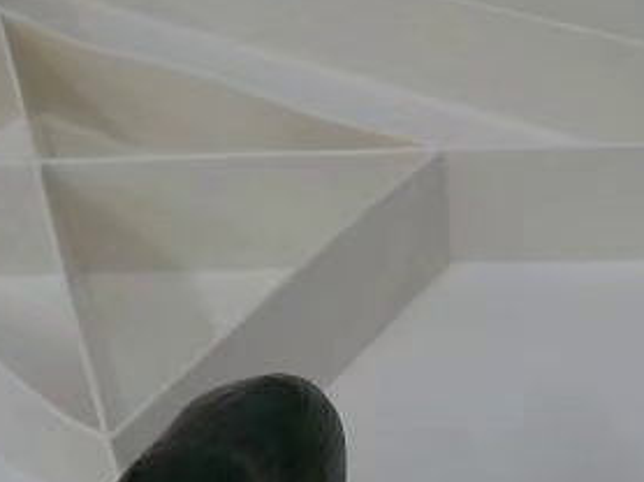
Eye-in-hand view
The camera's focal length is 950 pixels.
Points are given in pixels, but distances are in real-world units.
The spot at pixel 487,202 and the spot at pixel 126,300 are 3.3 in apart.
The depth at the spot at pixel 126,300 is 8.4 in.
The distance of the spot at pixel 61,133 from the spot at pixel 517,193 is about 5.7 in.
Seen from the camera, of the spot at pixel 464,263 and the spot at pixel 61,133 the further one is the spot at pixel 61,133.
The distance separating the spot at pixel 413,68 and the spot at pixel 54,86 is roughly 4.1 in.
